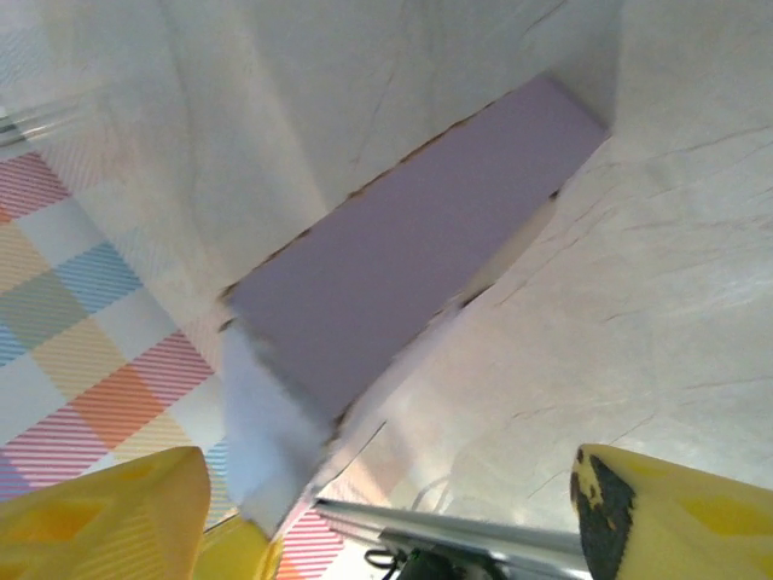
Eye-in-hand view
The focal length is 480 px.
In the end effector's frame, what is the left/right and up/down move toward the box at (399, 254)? right by 0.2 cm, up by 3.5 cm
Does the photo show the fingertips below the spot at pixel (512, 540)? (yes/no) no
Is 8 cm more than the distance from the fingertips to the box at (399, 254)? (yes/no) yes
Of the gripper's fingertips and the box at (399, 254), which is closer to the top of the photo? the box at (399, 254)
